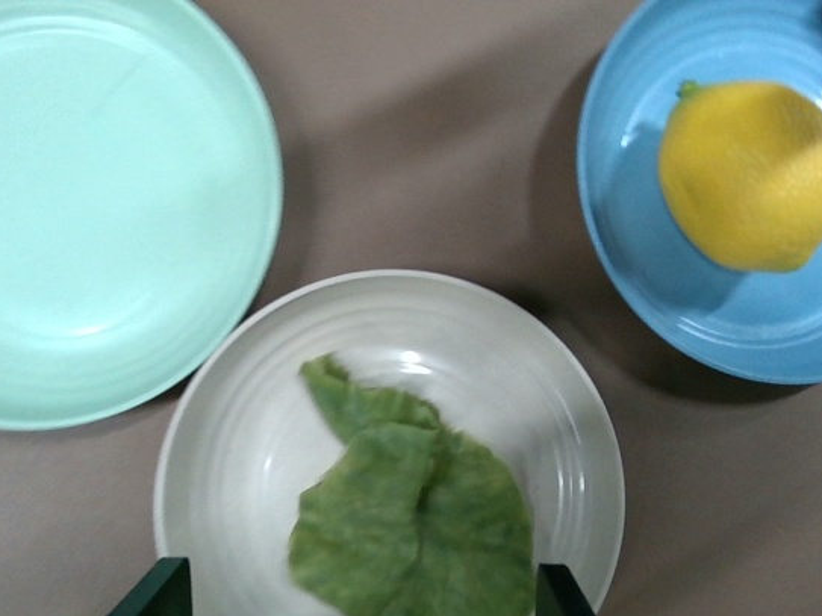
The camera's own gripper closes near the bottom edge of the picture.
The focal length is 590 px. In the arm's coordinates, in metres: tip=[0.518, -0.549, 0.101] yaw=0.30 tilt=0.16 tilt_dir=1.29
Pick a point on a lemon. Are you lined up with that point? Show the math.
Lemon: pixel (754, 162)
Going straight down, the gripper lands at: (359, 524)
Offset right in the picture ≈ 0.150 m
Offset up in the picture ≈ 0.140 m
Picture right, in the arm's axes = (cos(yaw), sin(yaw)) = (cos(0.30), sin(0.30)) = (0.955, 0.296)
Picture up, in the arm's axes = (-sin(yaw), cos(yaw)) = (-0.296, 0.955)
Move = offset right × picture right + offset up × picture up = 0.150 × (0.955, 0.296) + 0.140 × (-0.296, 0.955) = (0.102, 0.178) m
Target = tip + move = (0.518, -0.549) + (0.102, 0.178) = (0.620, -0.371) m
Length of the move = √(0.102² + 0.178²) = 0.205 m
Lined up (within 0.02 m)? 0.205 ≥ 0.02, so no
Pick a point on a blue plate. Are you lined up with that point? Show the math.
Blue plate: pixel (806, 326)
Going straight down, the gripper lands at: (359, 524)
Offset right in the picture ≈ 0.209 m
Offset up in the picture ≈ 0.083 m
Picture right, in the arm's axes = (cos(yaw), sin(yaw)) = (cos(0.30), sin(0.30)) = (0.955, 0.296)
Picture up, in the arm's axes = (-sin(yaw), cos(yaw)) = (-0.296, 0.955)
Move = offset right × picture right + offset up × picture up = 0.209 × (0.955, 0.296) + 0.083 × (-0.296, 0.955) = (0.175, 0.141) m
Target = tip + move = (0.518, -0.549) + (0.175, 0.141) = (0.693, -0.408) m
Length of the move = √(0.175² + 0.141²) = 0.225 m
Lined up (within 0.02 m)? 0.225 ≥ 0.02, so no
